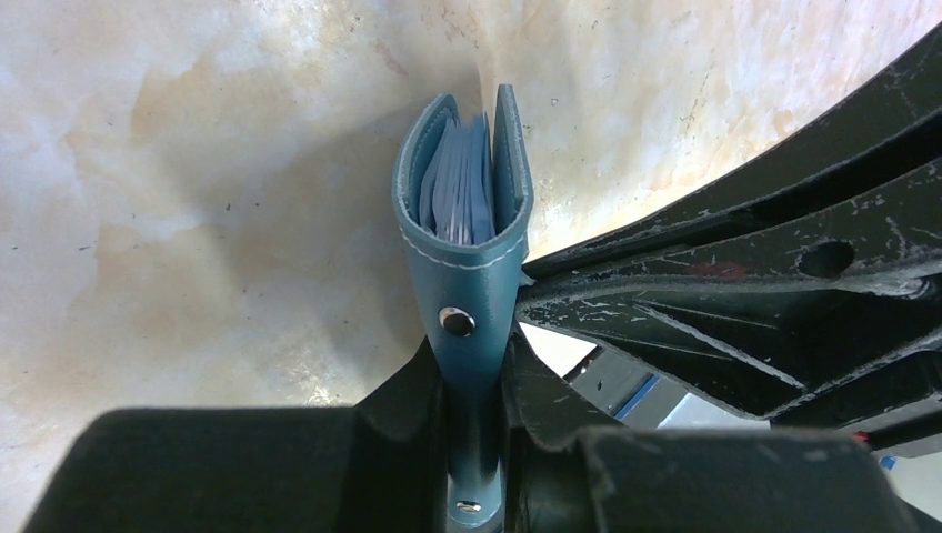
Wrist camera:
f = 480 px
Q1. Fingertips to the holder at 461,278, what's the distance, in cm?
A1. 7.2 cm

